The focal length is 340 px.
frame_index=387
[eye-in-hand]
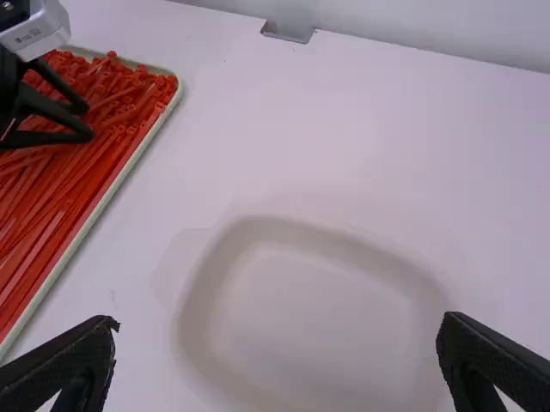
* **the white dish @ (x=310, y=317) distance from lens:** 27cm
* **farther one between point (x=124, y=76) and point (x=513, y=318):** Point (x=124, y=76)
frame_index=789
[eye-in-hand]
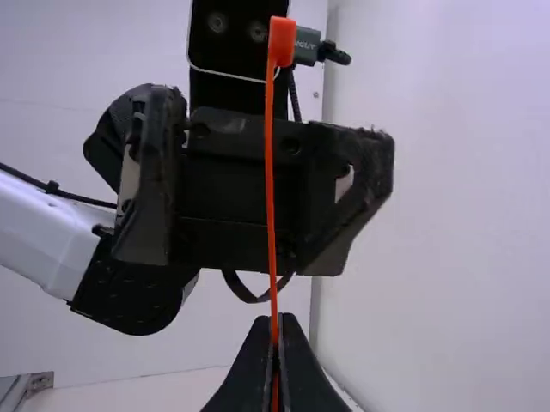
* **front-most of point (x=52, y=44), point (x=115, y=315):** Point (x=115, y=315)
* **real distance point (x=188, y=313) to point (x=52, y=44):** 67cm
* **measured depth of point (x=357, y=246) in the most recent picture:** 80cm
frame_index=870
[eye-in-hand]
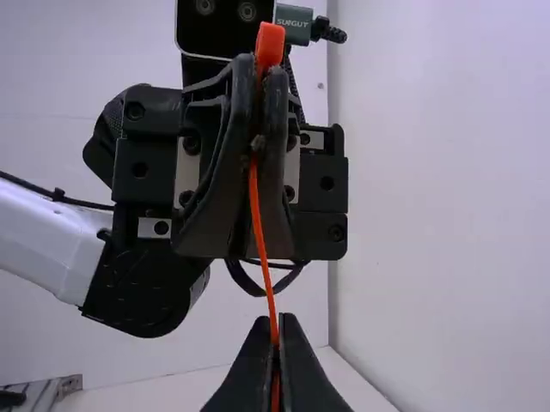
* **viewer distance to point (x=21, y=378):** 72cm
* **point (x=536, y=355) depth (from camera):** 46cm
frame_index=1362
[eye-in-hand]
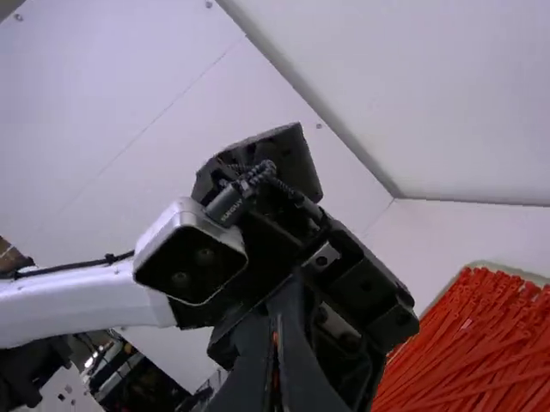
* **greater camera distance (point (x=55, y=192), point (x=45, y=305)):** Point (x=55, y=192)
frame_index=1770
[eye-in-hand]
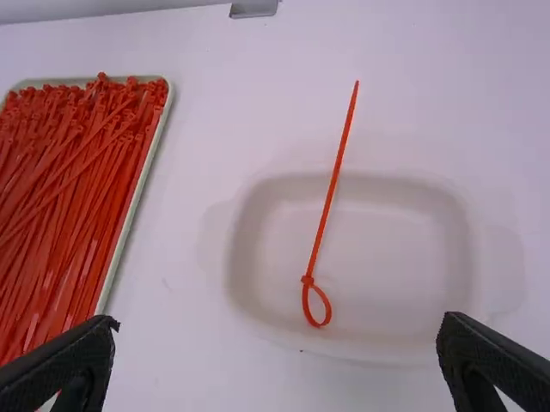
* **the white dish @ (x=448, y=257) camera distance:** 27cm
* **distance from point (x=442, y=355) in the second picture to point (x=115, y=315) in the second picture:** 56cm
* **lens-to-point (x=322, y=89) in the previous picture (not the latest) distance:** 88cm
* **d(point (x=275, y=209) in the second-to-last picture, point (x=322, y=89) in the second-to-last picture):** 73cm
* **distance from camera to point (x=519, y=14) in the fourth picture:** 39cm
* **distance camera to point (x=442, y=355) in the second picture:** 57cm
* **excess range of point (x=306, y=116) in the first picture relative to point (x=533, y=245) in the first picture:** 8cm
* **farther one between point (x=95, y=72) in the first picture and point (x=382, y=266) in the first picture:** Point (x=95, y=72) in the first picture
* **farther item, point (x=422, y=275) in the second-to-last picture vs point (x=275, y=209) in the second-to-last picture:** Point (x=422, y=275) in the second-to-last picture
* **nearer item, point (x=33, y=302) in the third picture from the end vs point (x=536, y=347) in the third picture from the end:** Point (x=536, y=347) in the third picture from the end
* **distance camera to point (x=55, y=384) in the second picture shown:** 74cm
